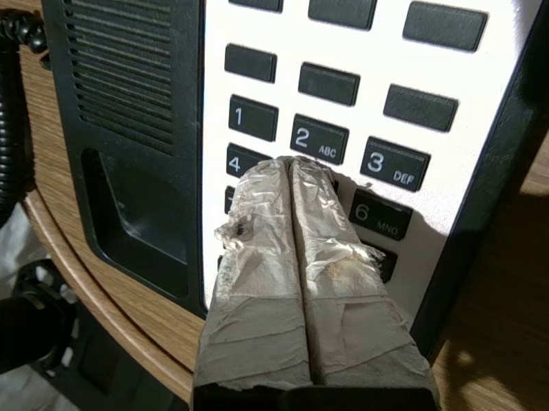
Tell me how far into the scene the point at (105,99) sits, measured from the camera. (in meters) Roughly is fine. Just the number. 0.16
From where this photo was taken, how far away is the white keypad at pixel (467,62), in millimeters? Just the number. 94
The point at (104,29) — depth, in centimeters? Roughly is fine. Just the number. 14
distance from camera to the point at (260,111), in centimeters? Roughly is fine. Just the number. 12
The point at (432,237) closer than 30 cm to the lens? yes
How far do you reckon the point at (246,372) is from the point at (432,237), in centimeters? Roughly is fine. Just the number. 6
